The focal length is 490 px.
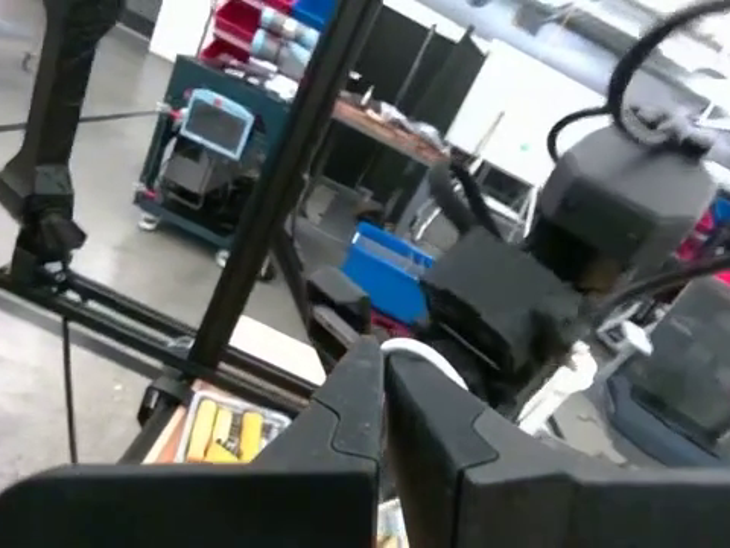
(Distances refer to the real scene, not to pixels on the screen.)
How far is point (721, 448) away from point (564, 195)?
2.351 m

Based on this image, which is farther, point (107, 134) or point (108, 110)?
point (108, 110)

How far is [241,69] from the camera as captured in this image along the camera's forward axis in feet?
7.191

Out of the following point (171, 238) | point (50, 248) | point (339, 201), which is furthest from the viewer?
point (339, 201)

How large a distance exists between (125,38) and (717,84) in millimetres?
6088

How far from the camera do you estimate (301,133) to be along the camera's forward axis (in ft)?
1.631

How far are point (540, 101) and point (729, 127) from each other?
179.1 cm

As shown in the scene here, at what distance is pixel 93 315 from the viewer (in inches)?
23.61

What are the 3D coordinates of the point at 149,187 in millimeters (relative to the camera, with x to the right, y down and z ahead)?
(-1074, -428, 2388)

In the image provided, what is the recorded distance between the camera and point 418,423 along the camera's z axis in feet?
0.250

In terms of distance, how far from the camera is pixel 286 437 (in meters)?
0.063

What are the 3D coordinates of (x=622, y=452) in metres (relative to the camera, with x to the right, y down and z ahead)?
(0.992, 0.691, 1.941)

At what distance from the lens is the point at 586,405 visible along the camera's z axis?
2107 mm

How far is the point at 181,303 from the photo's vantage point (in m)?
2.014

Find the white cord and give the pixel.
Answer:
(420, 347)

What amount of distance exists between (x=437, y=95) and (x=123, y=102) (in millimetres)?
2458

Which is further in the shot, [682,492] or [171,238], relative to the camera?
[171,238]

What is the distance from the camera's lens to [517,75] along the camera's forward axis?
4.323 meters
